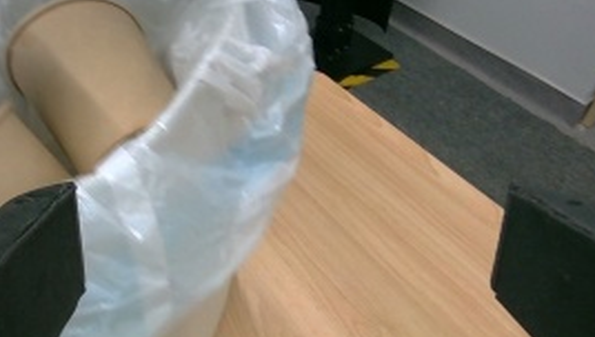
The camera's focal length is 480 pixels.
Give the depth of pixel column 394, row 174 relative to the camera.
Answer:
~485 millimetres
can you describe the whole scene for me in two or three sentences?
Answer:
a clear plastic bag lines a bin on a light wooden table, with brown paper cups inside it. two dark gripper fingers show at the left and right edges. behind the table there's grey carpet, a pale wall and a black object with yellow and black striped tape by it.
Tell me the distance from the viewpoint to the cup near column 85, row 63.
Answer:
~199 millimetres
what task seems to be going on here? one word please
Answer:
cleanup
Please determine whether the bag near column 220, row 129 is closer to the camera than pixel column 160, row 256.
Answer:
Nope
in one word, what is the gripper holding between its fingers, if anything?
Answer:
nothing
